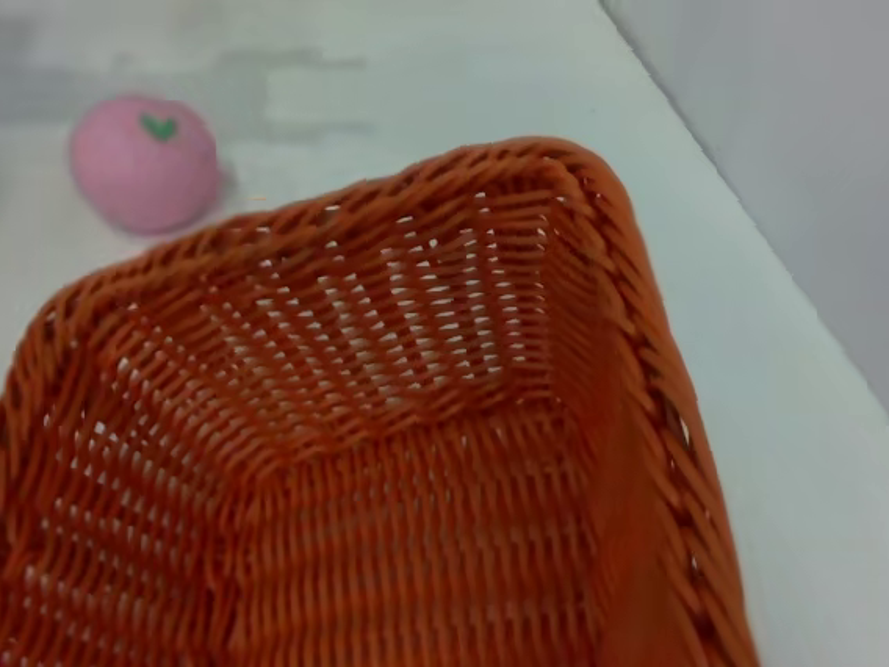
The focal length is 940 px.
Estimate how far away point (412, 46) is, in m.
0.61
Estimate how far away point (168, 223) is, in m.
0.47
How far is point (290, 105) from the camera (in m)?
0.56
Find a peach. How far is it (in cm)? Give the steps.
Location: (146, 162)
Edge pixels: (78, 186), (214, 141)
Apparent span = √((214 − 78)² + (186 − 141)²) = 143 px
True span ≈ 6.7 cm
Distance = focal length × true span ÷ apparent span = 940 × 6.7 ÷ 143 = 44.0 cm
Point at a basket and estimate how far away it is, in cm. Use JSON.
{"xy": [406, 519], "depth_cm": 37.6}
